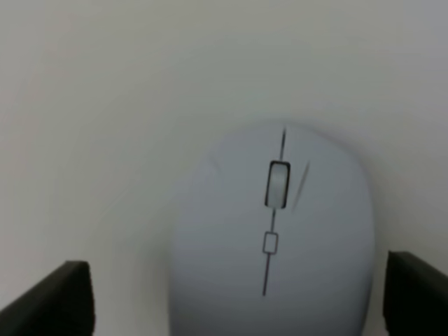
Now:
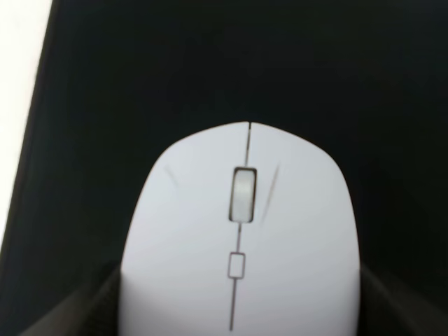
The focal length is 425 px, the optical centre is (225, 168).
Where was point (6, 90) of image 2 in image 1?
out of view
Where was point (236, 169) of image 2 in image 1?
moved
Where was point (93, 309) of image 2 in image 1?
on the gripper
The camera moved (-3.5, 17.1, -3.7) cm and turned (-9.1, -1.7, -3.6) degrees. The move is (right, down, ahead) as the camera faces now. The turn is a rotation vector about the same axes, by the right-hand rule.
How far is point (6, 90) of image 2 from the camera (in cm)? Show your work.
Match in image 1: out of view, so can't triangulate
Depth ≈ 21.0 cm
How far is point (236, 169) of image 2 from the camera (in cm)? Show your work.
Match in image 1: it moved, so can't triangulate
Depth ≈ 12.3 cm
